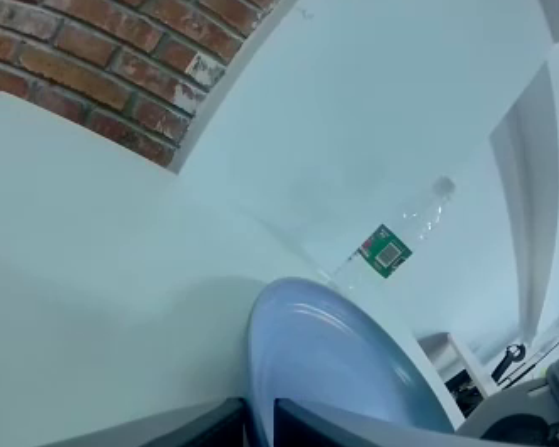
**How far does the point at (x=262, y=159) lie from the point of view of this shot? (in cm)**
36.2 cm

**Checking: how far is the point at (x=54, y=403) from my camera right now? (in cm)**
5.8 cm

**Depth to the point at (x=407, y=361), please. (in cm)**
22.3 cm

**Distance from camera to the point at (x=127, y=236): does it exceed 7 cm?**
yep

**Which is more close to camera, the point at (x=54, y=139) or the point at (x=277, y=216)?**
the point at (x=54, y=139)

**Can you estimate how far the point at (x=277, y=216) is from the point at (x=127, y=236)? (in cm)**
26.6 cm

